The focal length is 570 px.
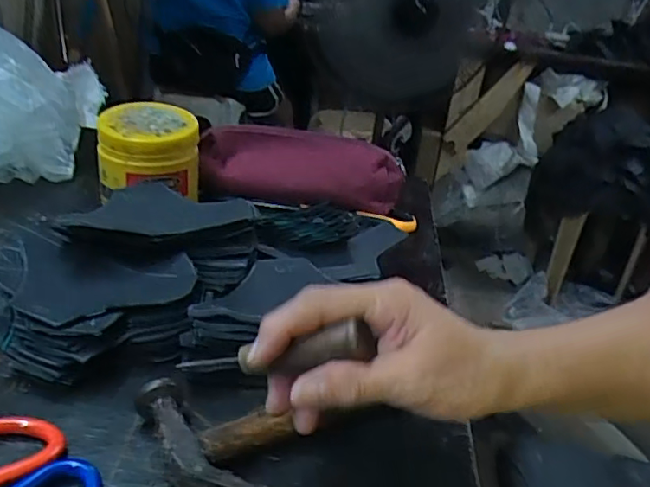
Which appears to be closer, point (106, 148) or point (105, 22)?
point (106, 148)

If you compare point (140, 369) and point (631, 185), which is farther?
point (631, 185)

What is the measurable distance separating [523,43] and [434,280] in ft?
5.150

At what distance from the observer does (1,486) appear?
297 mm

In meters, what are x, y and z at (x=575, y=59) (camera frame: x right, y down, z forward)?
(0.727, -0.534, 1.663)

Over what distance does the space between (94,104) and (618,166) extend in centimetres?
132.0

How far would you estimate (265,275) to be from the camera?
0.443m

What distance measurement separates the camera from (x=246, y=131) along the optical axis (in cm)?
64.4

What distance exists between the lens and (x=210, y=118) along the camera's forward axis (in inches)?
75.63

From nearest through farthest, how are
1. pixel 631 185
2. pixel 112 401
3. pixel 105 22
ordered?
pixel 112 401, pixel 631 185, pixel 105 22

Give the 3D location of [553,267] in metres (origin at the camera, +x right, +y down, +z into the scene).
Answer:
(0.684, 0.072, 1.717)

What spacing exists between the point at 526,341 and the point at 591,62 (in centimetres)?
160.9

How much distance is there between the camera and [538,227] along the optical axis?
74.91 inches

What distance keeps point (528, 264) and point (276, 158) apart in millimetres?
1528

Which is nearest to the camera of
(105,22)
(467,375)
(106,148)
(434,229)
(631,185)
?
(467,375)

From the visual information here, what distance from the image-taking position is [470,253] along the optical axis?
77.49 inches

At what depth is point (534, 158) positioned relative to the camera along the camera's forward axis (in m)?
1.864

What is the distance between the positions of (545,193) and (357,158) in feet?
4.577

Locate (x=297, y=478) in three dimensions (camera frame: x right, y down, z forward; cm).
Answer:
(-1.6, 13.4, 32.6)

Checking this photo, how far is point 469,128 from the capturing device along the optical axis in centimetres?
185.4

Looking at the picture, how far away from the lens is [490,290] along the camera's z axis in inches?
74.96

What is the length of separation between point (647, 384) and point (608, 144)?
142.8 centimetres

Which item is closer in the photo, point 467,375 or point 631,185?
point 467,375
